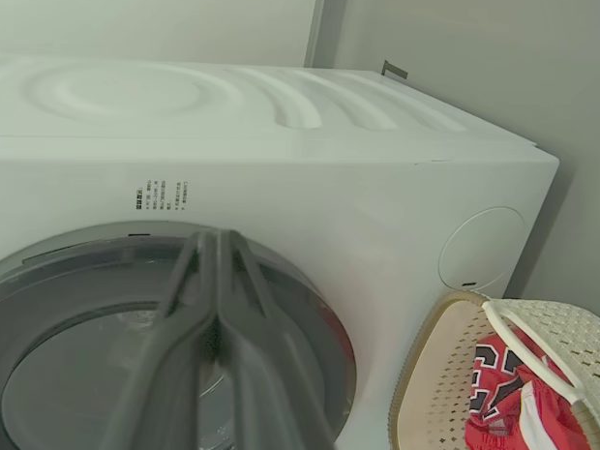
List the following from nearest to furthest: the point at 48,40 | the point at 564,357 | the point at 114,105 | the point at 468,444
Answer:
1. the point at 564,357
2. the point at 114,105
3. the point at 468,444
4. the point at 48,40

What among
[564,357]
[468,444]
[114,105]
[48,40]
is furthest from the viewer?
[48,40]

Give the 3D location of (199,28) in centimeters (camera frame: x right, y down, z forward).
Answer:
(-20.4, -40.3, 95.4)

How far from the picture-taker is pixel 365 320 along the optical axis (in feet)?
1.81

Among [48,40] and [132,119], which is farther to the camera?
[48,40]

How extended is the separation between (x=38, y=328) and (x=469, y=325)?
438 mm

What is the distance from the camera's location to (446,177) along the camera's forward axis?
19.64 inches

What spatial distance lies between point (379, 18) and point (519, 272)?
2.000ft

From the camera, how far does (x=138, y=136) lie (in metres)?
0.44

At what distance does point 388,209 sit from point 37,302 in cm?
34.6

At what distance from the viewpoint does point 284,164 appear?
17.35 inches

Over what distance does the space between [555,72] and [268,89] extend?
33.4cm

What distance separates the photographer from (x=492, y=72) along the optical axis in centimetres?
71.2

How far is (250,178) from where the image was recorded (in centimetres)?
43.6

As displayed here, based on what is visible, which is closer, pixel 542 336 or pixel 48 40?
pixel 542 336

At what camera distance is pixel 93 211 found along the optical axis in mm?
405

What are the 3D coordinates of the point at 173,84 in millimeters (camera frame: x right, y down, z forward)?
(-171, -193, 629)

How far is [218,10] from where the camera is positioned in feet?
3.12

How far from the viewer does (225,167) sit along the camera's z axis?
0.42 metres

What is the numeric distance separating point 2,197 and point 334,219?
30.8 centimetres

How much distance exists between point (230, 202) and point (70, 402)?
0.30 metres

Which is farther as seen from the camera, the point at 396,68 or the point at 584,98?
the point at 396,68

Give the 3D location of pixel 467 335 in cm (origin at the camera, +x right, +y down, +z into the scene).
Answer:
(17.4, 11.8, 54.6)
